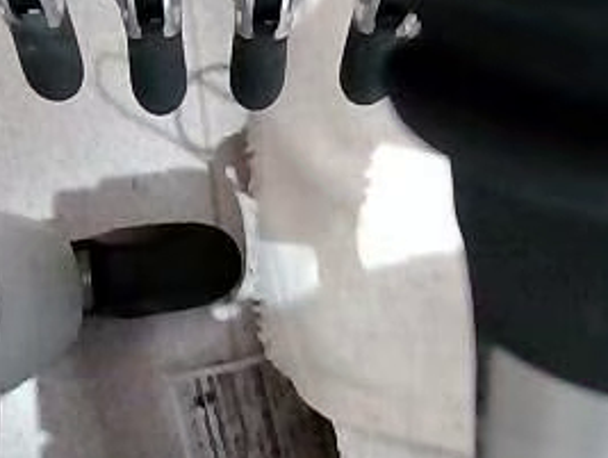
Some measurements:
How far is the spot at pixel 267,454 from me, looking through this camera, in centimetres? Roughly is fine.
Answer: About 59 centimetres.
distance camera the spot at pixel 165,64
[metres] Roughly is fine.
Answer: About 0.19 metres.
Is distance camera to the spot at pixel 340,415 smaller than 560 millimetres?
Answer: Yes.
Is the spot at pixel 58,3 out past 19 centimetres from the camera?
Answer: No.
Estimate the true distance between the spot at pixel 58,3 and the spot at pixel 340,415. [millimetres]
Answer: About 259 millimetres.
